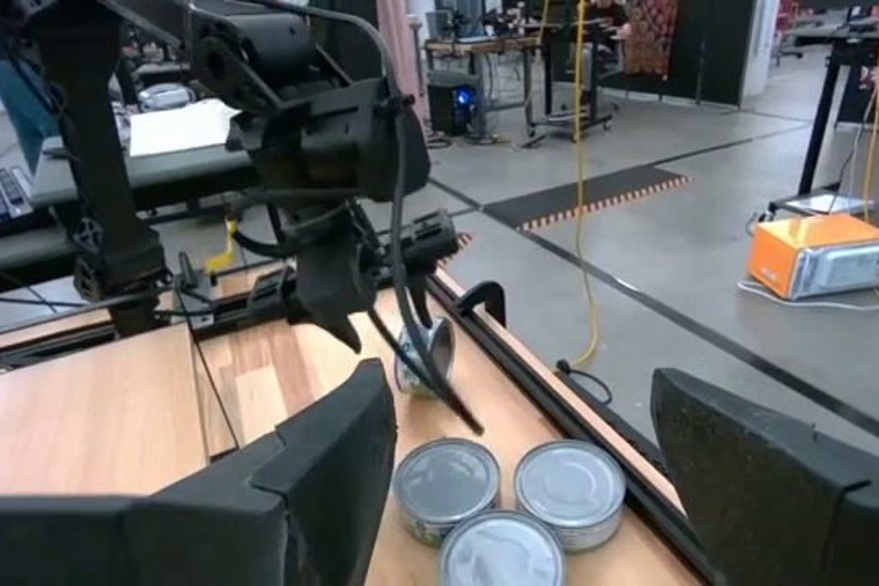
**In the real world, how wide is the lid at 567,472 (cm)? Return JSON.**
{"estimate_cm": 8.4}

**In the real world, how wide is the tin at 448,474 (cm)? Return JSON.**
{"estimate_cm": 8.5}

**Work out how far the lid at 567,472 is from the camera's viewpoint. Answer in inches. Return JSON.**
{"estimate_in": 16.6}

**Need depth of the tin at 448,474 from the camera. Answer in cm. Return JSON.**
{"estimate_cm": 43.0}

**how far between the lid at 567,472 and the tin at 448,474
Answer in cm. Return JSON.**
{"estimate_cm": 9.6}

